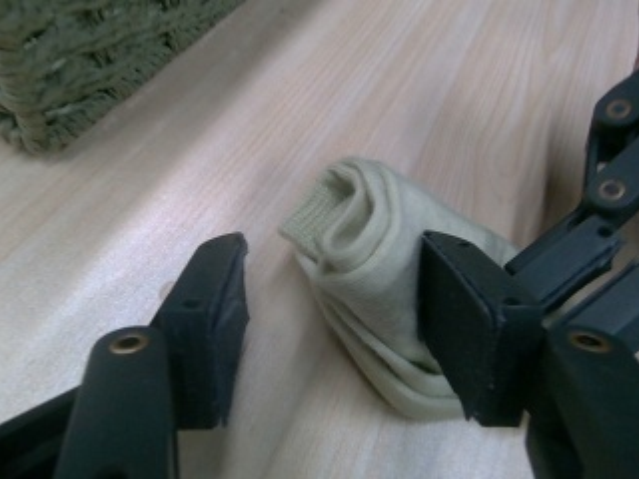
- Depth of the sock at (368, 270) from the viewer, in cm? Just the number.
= 8.7
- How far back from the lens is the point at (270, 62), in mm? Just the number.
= 164
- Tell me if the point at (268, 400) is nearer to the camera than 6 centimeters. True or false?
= False.
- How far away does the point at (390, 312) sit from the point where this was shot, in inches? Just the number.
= 3.6
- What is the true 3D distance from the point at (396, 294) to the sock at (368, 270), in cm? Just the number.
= 0.9
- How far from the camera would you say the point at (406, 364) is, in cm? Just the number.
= 9.5
